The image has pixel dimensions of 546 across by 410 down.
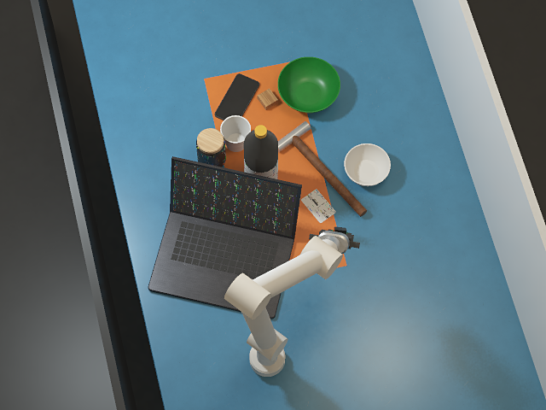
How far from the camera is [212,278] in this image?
3.748 m

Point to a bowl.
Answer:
(367, 164)

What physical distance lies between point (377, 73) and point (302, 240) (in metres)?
0.545

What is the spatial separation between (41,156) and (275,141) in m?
1.264

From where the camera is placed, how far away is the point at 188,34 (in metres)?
4.053

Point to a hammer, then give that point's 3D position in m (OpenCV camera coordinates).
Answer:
[319, 165], at (0.125, -0.106, 3.864)

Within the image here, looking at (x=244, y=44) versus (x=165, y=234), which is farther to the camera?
(x=244, y=44)

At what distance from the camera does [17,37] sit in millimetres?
4839

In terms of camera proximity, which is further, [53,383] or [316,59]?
[53,383]

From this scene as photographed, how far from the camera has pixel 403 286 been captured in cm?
375.5

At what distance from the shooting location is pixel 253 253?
3777 millimetres

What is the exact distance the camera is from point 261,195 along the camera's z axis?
12.118ft

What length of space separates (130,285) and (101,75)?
781 mm

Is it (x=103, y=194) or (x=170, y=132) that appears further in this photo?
(x=103, y=194)

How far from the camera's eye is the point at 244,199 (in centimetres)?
372.0

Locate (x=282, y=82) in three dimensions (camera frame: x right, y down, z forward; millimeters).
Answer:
(27, -336, 3954)

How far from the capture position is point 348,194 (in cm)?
383.1

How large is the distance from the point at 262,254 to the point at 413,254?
397 mm

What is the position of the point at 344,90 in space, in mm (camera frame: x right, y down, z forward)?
(197, -317, 3984)
